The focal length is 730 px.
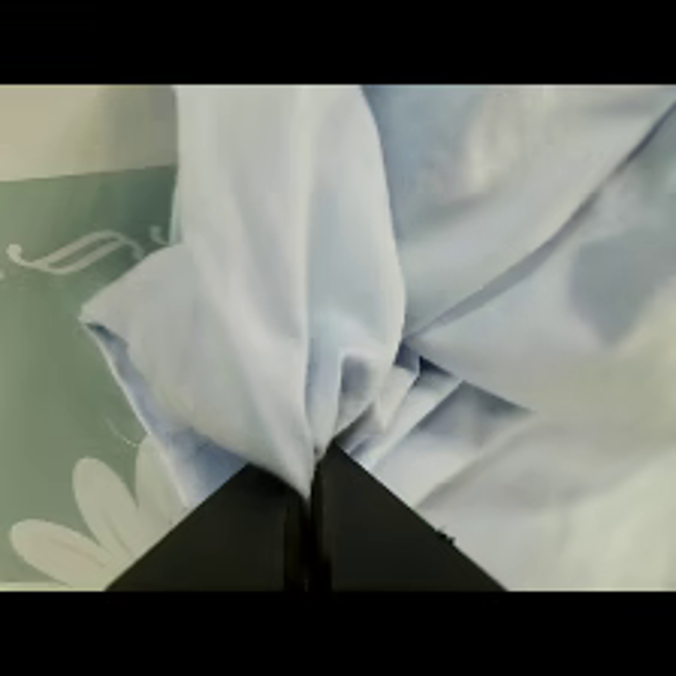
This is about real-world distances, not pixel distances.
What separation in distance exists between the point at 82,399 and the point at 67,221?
0.047m

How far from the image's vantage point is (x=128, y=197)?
18.7cm

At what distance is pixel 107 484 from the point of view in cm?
20.1

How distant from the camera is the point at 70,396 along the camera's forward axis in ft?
0.630

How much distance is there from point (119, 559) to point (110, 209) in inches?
3.89

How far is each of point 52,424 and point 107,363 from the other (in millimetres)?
21

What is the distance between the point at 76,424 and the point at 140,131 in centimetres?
7.9

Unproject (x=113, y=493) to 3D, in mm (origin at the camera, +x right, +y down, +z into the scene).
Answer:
(-56, 40, 202)

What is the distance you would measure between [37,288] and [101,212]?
0.081 ft

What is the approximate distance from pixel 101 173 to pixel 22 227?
0.077 feet

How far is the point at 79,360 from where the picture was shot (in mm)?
191

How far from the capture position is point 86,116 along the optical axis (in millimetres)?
178

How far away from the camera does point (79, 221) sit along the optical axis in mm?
183

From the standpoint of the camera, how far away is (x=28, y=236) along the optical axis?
178mm

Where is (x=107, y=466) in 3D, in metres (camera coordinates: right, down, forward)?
(-0.057, 0.032, 0.200)

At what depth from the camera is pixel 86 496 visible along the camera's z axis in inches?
7.85

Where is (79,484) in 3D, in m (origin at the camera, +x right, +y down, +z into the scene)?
(-0.064, 0.037, 0.198)

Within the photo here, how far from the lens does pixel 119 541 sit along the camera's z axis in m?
0.206
